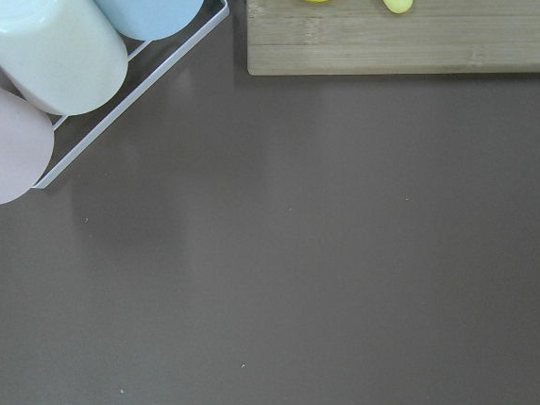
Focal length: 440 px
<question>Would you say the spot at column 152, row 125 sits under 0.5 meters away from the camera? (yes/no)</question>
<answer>Yes</answer>
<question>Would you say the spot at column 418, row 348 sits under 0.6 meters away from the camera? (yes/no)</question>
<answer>Yes</answer>
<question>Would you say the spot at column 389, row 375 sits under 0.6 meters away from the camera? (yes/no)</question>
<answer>Yes</answer>
